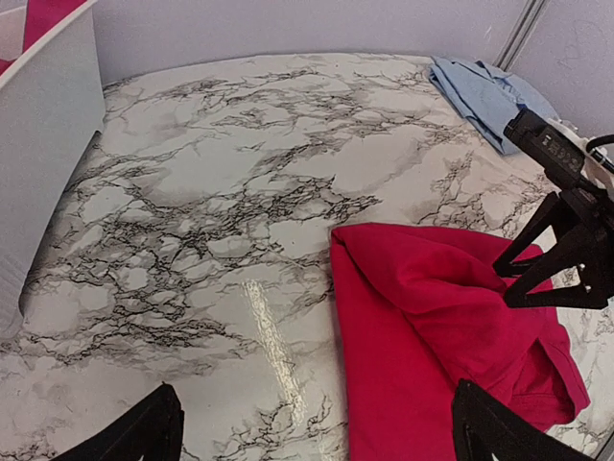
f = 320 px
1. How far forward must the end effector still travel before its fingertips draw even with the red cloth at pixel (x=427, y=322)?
12.3 centimetres
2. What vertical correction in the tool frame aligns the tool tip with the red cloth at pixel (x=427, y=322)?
7.0 centimetres down
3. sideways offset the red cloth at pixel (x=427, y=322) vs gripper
8.7 centimetres to the right
